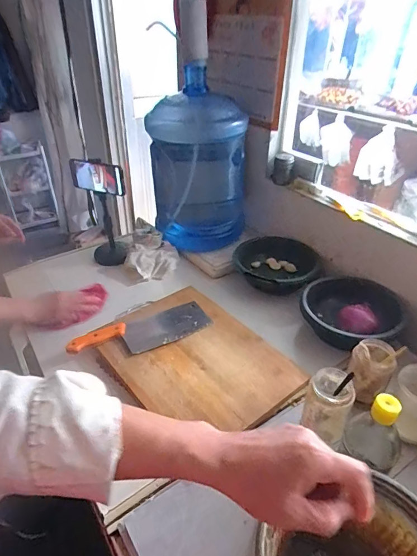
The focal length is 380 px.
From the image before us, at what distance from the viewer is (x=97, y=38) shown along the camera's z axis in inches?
75.24

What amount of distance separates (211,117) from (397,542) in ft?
2.940

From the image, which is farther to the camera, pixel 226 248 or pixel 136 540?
pixel 226 248

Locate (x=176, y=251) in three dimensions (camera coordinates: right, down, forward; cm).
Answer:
(-9.0, -7.6, 109.7)

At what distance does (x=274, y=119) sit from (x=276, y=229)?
0.306 meters

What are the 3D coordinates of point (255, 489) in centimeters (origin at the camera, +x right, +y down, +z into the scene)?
(3.8, 17.0, 30.9)

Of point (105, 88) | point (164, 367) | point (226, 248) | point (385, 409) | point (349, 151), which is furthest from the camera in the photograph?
point (349, 151)

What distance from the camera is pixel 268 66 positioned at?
105.3 cm

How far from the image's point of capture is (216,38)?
1.128 m

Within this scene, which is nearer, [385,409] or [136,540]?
[385,409]

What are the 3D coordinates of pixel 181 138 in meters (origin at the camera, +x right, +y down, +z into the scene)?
(-0.072, -0.370, 1.020)

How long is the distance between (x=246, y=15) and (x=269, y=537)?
1111 millimetres

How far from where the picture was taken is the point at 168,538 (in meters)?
0.519

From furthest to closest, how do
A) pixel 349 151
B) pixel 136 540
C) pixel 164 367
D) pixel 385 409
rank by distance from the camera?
pixel 349 151, pixel 164 367, pixel 136 540, pixel 385 409

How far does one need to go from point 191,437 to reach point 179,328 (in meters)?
0.497

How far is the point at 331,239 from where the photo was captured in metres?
0.972

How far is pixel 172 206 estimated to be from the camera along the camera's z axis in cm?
116.7

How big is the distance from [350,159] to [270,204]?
5.032ft

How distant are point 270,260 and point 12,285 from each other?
2.287 ft

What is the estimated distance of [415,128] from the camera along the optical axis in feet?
6.454

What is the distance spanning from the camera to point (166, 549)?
20.03 inches

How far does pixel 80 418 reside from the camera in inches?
12.42

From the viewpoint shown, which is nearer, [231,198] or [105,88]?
[231,198]
